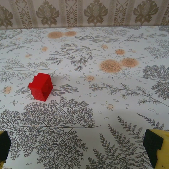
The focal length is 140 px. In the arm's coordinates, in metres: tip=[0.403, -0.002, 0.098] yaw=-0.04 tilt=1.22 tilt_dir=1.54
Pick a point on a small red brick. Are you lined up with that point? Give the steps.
Small red brick: pixel (41, 86)
Going straight down, the gripper lands at: (80, 168)
Offset right in the picture: about -0.052 m
Offset up in the picture: about 0.098 m
Picture right, in the arm's axes = (cos(yaw), sin(yaw)) = (cos(-0.04), sin(-0.04)) = (0.999, -0.040)
Picture up, in the arm's axes = (-sin(yaw), cos(yaw)) = (0.040, 0.999)
Move = offset right * picture right + offset up * picture up = -0.052 * (0.999, -0.040) + 0.098 * (0.040, 0.999) = (-0.048, 0.100) m
New position = tip + move = (0.403, -0.002) + (-0.048, 0.100) = (0.355, 0.098) m
Length of the move = sqrt((-0.048)^2 + 0.100^2) = 0.111 m
Lined up (within 0.02 m)? 0.111 >= 0.02, so no
